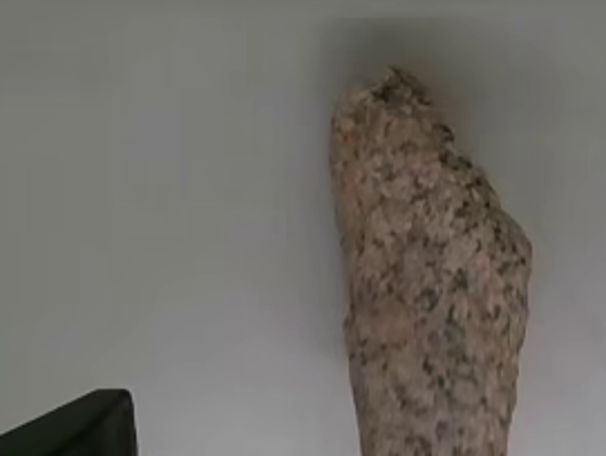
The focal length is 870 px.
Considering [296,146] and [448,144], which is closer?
[448,144]

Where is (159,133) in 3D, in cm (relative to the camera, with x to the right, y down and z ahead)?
(-2.6, -1.7, 16.4)

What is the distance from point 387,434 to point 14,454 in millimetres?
68

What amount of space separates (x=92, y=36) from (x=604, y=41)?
91 millimetres

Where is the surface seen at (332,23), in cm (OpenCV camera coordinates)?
(0.5, -3.6, 15.6)

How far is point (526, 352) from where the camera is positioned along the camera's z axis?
0.545 feet

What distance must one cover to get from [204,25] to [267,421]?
0.077 metres

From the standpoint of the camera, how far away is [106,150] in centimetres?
16.6

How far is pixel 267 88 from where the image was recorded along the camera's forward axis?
16.0 cm

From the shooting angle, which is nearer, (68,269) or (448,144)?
(448,144)

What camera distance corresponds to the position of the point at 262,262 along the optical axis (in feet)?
0.551

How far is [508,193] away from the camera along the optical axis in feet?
0.524

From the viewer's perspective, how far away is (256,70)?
0.160 meters

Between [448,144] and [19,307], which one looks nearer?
[448,144]

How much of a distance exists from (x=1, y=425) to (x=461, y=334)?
0.339ft

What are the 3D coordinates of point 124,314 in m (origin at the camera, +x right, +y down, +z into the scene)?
(-0.034, 0.017, 0.173)

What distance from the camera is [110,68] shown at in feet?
0.533

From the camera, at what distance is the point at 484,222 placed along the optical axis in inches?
4.99

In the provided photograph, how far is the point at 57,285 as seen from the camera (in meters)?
0.174

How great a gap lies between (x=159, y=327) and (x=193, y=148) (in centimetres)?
3.6

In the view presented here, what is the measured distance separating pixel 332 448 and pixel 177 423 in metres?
0.032
